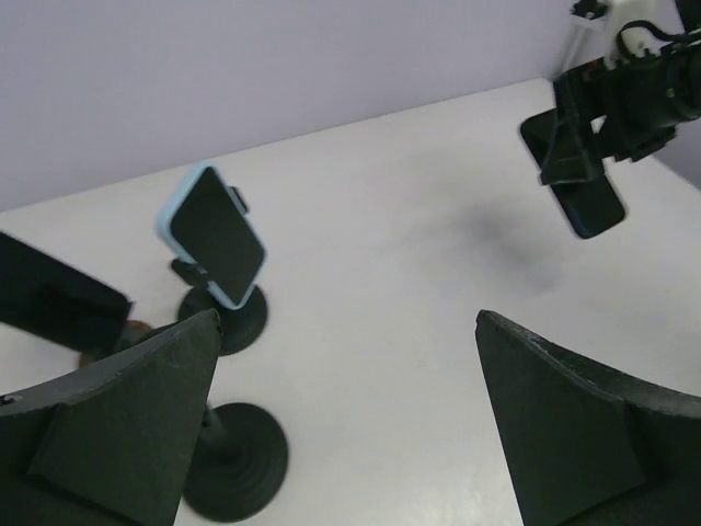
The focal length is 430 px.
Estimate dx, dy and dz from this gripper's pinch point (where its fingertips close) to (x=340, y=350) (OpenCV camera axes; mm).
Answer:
(-14, 78, 361)

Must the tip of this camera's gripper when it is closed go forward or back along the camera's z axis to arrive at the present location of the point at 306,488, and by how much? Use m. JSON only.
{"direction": "forward", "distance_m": 0.269}

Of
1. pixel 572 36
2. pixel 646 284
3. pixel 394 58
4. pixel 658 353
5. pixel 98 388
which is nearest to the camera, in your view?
pixel 98 388

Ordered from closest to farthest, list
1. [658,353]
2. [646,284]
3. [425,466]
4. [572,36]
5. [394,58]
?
[425,466] → [658,353] → [646,284] → [394,58] → [572,36]

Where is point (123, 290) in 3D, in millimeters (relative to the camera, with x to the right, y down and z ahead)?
(-299, 27, 555)

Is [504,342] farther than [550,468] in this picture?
Yes

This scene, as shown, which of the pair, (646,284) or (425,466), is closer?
(425,466)

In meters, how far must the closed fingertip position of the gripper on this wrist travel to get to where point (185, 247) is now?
0.233

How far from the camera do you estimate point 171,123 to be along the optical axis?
2.143 feet

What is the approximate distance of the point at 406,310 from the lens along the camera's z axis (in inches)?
21.51

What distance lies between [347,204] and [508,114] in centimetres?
39.7

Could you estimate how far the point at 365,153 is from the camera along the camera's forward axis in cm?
73.5

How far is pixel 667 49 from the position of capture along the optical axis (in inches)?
13.47

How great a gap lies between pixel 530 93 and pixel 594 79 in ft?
1.814

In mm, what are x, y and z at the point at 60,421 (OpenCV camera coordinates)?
(-47, 24, 69)

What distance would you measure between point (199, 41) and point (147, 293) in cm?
34.9

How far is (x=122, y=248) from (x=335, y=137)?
1.289 ft

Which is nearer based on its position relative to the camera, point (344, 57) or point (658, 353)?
point (658, 353)

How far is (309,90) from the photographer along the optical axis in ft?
2.328

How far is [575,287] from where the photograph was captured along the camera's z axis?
0.574 m

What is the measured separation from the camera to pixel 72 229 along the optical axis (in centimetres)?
61.8

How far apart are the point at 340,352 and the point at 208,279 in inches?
7.65

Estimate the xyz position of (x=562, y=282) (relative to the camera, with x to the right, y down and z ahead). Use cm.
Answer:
(28.3, 1.6, 57.8)

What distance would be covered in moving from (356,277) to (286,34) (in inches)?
14.74

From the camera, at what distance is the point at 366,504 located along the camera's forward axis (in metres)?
0.411

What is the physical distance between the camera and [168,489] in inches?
4.22

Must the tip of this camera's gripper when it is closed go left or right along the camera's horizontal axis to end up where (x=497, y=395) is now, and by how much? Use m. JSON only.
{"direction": "right", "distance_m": 0.045}
